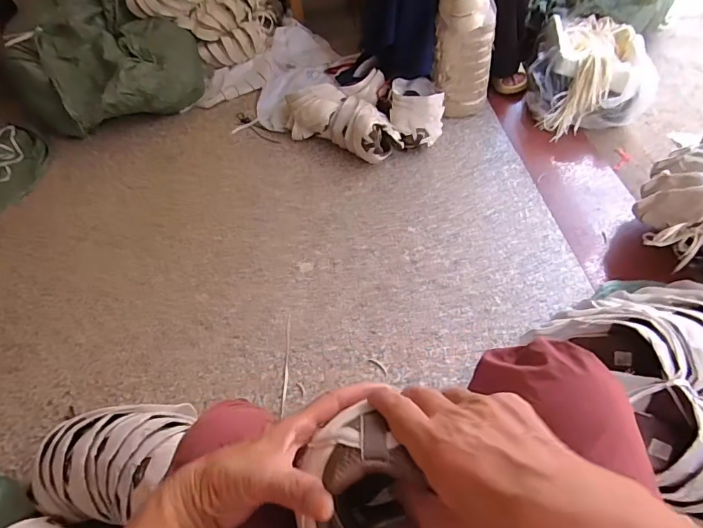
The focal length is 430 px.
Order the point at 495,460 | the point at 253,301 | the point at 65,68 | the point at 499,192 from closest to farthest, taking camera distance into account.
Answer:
the point at 495,460, the point at 253,301, the point at 499,192, the point at 65,68

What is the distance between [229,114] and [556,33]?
1075 millimetres

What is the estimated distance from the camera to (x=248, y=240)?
111.8 cm

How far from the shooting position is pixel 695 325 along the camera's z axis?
0.731 metres

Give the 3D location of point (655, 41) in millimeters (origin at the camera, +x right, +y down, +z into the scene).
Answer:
(1162, -848, 1653)

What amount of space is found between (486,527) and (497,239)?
0.919m

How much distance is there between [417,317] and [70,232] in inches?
37.20

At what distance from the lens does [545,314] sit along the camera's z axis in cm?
91.3

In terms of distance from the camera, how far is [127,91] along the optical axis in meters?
1.329

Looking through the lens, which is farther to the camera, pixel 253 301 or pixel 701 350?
pixel 253 301

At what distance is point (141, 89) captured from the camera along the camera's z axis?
136.0 centimetres

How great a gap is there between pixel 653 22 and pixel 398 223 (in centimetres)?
120.1

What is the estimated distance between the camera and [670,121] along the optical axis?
4.565 ft

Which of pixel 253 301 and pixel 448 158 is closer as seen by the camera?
pixel 253 301

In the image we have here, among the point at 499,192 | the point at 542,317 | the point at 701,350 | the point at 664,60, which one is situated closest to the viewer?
the point at 701,350

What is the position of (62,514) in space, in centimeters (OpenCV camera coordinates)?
(-44.2, 38.3, 66.2)

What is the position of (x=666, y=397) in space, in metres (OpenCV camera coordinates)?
(0.501, 0.211, 0.688)

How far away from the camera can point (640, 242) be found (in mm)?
1017

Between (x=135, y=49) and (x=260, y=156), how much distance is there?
0.561 meters

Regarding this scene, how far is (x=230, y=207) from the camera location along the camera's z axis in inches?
46.42

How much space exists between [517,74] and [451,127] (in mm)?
322

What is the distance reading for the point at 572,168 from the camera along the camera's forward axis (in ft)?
3.930

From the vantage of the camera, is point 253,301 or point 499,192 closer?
point 253,301
